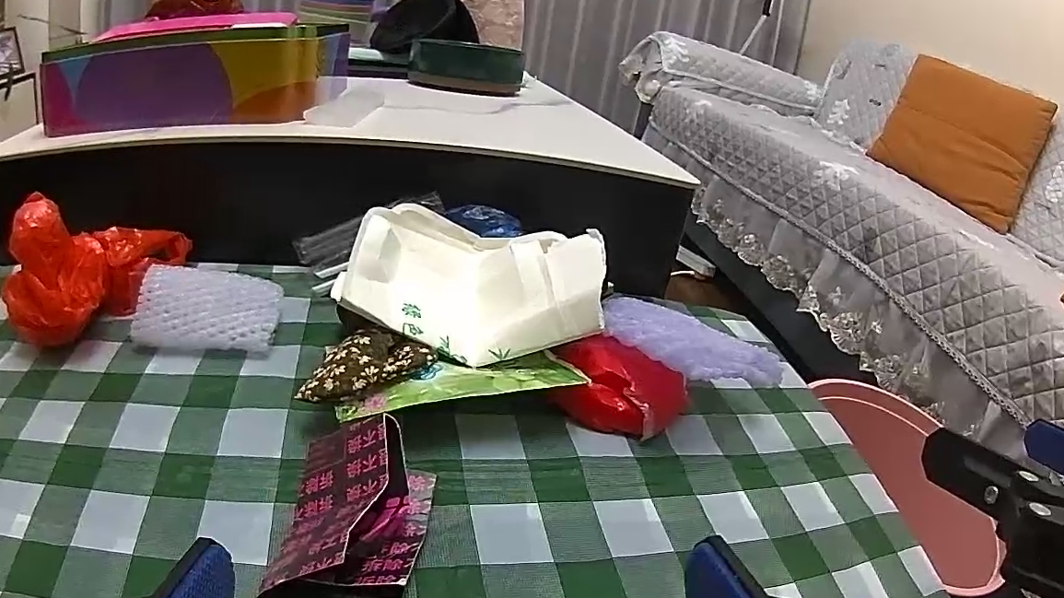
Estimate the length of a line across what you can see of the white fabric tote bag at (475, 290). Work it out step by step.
Real size ≈ 12.9 cm
Endpoints: (344, 271), (601, 308)
Size in pixels = √((601 − 344)² + (308 − 271)²) = 260 px
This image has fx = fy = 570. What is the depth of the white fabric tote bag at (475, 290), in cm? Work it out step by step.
Depth = focal length × real size ÷ size in pixels = 570 × 12.9 ÷ 260 = 28.3 cm
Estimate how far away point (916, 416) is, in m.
0.418
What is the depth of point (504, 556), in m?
0.221
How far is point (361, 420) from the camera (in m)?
0.239
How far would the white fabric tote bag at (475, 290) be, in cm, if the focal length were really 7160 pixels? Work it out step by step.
Depth = focal length × real size ÷ size in pixels = 7160 × 12.9 ÷ 260 = 355.2 cm
